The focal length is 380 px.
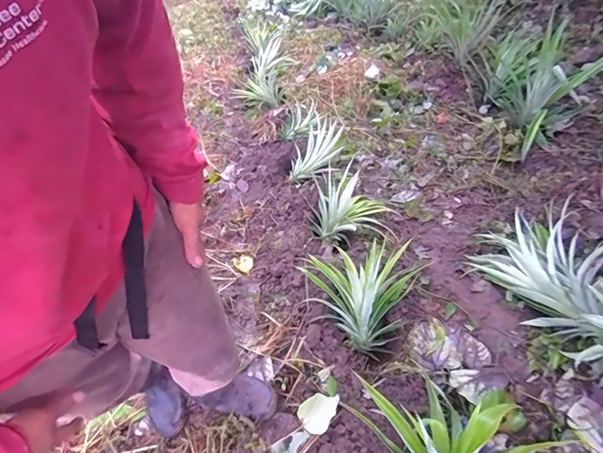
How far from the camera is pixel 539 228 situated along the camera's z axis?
1277 millimetres

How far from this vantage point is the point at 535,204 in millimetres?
1380

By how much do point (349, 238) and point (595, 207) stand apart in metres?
0.85

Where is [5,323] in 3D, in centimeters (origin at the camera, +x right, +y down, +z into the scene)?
(-24.5, 8.0, 31.7)

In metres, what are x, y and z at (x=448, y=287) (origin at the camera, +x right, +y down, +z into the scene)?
(0.480, 0.197, 1.244)

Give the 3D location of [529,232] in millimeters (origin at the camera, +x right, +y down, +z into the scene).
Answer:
(749, 21, 1255)

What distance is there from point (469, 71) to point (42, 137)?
2.32m

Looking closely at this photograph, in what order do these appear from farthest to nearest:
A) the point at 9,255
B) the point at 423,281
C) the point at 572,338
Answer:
the point at 423,281
the point at 572,338
the point at 9,255

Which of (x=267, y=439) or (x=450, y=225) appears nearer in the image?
(x=267, y=439)

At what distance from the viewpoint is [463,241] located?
4.384 feet

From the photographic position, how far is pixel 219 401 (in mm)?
1049

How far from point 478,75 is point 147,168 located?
6.768ft

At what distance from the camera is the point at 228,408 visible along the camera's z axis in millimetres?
1042

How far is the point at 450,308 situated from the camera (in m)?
1.18

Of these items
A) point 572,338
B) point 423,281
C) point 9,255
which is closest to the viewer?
point 9,255

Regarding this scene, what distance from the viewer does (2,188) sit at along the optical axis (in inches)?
8.96

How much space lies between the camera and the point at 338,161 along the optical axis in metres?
1.86

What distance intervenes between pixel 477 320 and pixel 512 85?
4.248 feet

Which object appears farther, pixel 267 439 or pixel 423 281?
pixel 423 281

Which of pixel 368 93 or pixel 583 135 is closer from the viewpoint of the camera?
pixel 583 135

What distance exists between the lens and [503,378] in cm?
98.4

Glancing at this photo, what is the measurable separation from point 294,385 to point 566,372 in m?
0.70

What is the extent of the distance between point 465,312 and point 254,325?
0.66 m
